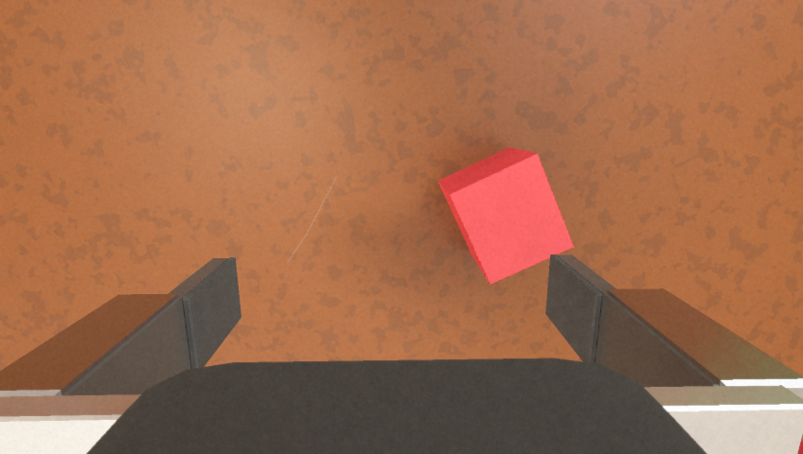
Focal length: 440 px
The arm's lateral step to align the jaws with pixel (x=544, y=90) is 87 millimeters to the right.
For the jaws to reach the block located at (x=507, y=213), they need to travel 56 millimeters to the right, 10 millimeters up and 70 millimeters forward.
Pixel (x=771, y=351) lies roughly 298 millimeters from the fingertips.
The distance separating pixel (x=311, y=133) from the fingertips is 137 millimeters.
